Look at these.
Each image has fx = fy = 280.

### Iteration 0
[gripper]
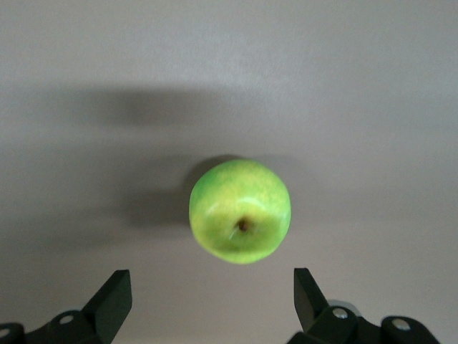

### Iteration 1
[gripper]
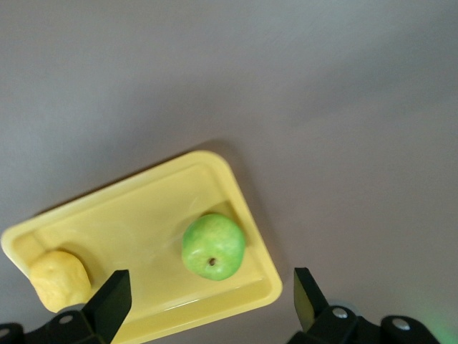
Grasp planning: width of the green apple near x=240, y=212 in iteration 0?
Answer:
Close to 0.078 metres.
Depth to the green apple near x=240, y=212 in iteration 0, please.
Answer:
The depth is 0.201 metres.
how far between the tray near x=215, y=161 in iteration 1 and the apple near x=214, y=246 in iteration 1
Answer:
Roughly 0.098 metres.
